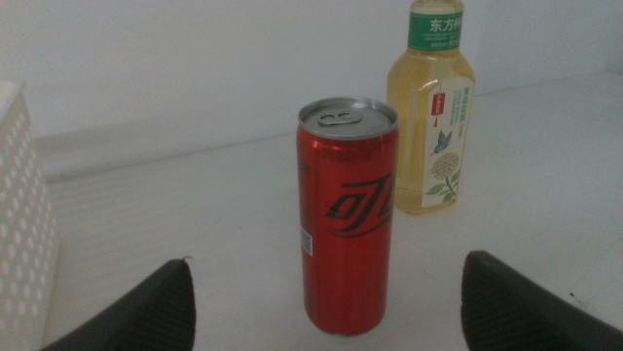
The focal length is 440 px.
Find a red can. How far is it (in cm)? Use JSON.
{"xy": [347, 132], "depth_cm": 22.2}
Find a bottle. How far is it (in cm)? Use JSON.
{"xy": [431, 79], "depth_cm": 34.4}
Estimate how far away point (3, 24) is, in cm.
41.7
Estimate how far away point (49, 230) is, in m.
0.355
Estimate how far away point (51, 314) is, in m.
0.319
